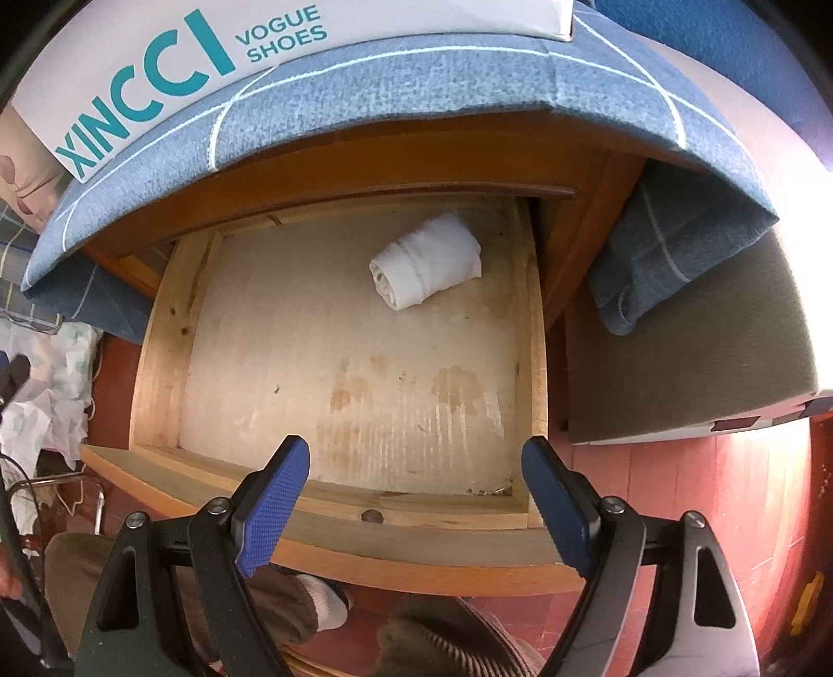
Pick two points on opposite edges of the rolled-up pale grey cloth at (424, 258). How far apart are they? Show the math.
True size ≈ 5.4 cm
Edge pixels: (412, 231), (438, 291)
Apparent size = √((438 - 412)² + (291 - 231)²) = 65 px
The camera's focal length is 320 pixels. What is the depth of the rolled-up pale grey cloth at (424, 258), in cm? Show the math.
Depth = focal length × true size / apparent size = 320 × 5.4 / 65 = 26.6 cm
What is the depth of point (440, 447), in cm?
24.7
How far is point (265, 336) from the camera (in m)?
0.297
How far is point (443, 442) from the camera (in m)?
0.248
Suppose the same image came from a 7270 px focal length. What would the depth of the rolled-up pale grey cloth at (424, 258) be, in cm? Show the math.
Depth = focal length × true size / apparent size = 7270 × 5.4 / 65 = 604.0 cm
